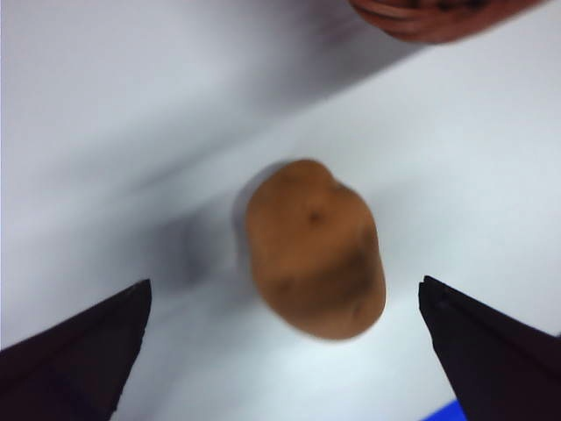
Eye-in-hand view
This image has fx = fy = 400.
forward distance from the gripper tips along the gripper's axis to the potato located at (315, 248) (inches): 2.2
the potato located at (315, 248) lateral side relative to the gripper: right
